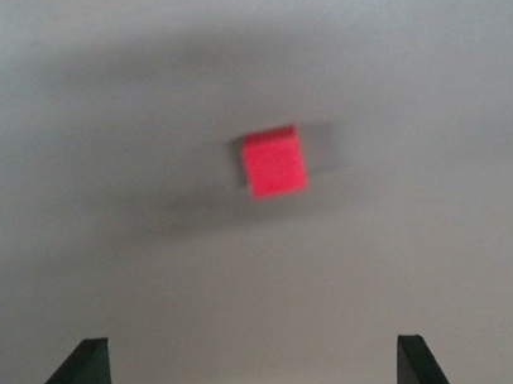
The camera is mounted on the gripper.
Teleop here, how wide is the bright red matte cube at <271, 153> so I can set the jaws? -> Just about 3.8 cm.
